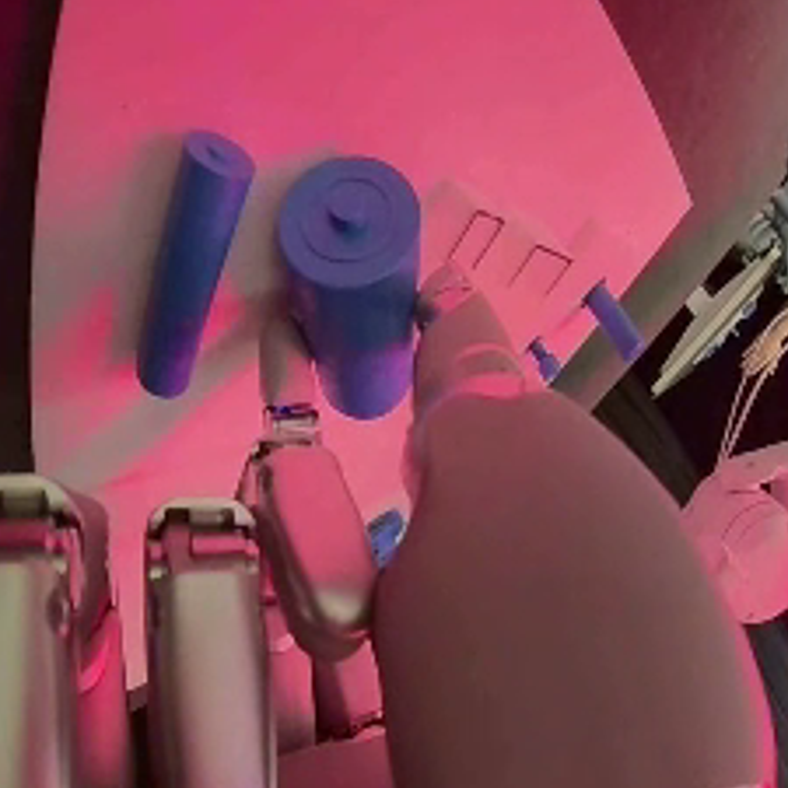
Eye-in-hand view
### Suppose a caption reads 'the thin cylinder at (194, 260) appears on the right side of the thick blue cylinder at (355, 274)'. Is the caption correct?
no

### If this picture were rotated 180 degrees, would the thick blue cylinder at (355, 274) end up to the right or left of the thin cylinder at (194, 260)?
left

